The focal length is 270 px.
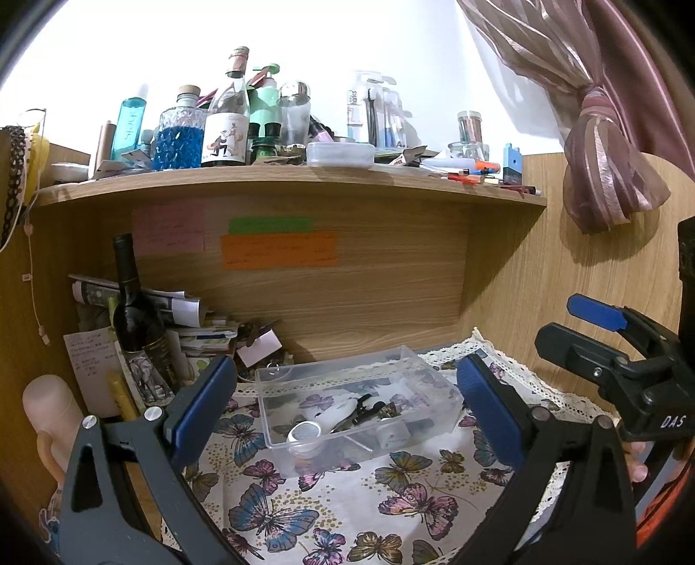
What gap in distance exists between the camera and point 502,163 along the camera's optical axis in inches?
15.82

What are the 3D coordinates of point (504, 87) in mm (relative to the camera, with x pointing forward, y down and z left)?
(416, -449, -366)

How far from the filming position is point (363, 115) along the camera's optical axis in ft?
1.327

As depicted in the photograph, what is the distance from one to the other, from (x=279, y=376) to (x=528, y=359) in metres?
0.458

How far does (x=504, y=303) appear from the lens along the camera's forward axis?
0.479m

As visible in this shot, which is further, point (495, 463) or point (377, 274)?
point (377, 274)

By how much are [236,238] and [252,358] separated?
0.674ft

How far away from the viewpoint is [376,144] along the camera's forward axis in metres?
0.427

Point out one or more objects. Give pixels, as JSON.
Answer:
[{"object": "bench", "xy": [330, 513]}]

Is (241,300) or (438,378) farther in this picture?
(241,300)

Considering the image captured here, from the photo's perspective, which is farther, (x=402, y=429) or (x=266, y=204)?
(x=266, y=204)

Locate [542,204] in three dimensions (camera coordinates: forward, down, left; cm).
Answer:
(35.3, -13.1, -33.4)

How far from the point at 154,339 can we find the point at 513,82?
0.810 m

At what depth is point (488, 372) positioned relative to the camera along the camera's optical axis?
8.9 centimetres

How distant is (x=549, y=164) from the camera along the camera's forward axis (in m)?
0.332

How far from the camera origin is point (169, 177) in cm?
19.4

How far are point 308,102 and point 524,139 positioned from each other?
44.3 centimetres

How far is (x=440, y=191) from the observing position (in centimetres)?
30.4
